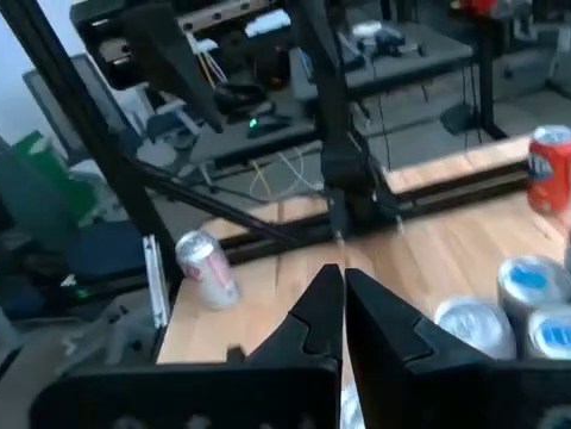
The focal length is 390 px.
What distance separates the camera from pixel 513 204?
62.4 cm

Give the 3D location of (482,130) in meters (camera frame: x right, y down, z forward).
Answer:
(1.377, -0.586, 2.595)

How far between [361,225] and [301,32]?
0.448 m

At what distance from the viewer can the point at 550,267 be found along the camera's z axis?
0.941 feet

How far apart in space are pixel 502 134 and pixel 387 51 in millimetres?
1817

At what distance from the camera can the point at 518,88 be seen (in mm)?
2961

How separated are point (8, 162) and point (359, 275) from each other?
1.785 meters

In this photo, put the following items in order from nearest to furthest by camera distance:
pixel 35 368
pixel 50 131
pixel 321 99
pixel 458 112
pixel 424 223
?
pixel 321 99 → pixel 424 223 → pixel 35 368 → pixel 458 112 → pixel 50 131

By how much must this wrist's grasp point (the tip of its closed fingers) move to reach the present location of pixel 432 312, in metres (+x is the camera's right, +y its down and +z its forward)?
(0.178, 0.113, 0.394)

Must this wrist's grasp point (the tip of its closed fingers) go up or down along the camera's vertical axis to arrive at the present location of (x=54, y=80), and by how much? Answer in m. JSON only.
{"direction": "up", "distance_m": 0.196}

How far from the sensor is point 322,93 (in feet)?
1.849

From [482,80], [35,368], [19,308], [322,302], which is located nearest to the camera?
[322,302]

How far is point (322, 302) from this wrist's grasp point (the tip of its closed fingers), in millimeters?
31

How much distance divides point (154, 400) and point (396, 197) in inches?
27.93

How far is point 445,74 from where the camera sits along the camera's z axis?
0.951m

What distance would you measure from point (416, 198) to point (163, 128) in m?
2.608

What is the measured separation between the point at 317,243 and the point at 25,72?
120.13 inches

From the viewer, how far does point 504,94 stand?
2.945 meters

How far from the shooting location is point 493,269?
1.732ft

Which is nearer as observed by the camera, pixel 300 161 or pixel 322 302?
pixel 322 302

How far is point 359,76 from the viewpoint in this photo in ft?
3.217

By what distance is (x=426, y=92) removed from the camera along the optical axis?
3.470 metres

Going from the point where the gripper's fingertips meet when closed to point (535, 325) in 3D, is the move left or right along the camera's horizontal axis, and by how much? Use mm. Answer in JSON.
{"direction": "right", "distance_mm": 154}

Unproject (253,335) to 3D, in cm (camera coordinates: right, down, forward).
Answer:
(-4.5, 17.8, 57.4)

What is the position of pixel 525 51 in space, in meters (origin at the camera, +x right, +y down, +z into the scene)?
(2.086, -1.414, 3.189)

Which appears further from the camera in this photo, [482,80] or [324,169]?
[482,80]
